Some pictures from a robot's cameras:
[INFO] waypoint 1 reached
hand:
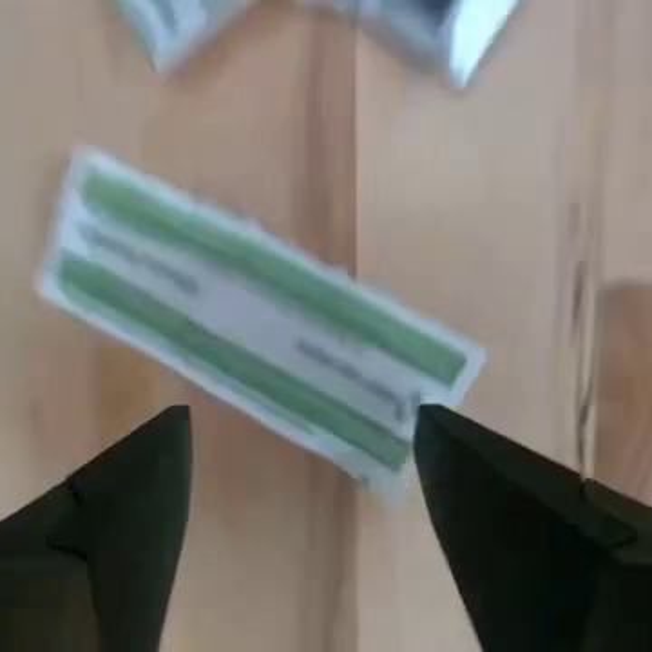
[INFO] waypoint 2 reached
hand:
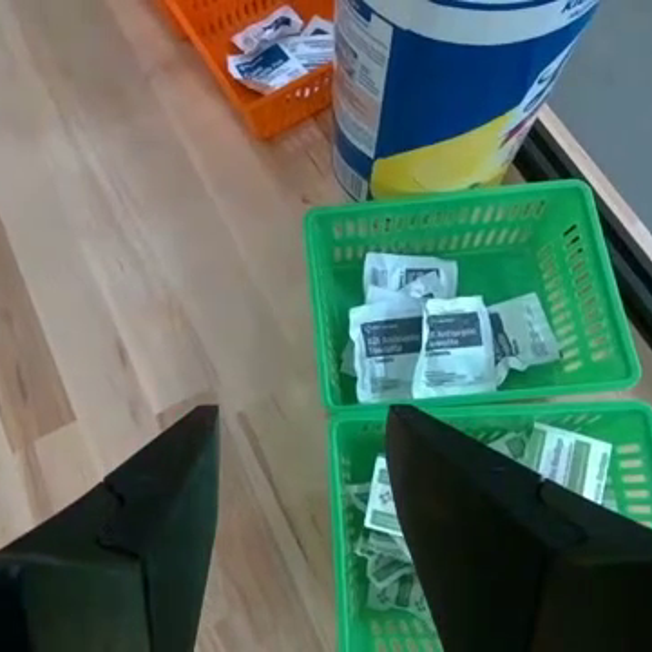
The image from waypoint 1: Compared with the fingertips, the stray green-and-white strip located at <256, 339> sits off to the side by 0.01 metres left.
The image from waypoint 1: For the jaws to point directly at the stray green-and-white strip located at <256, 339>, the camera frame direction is up.
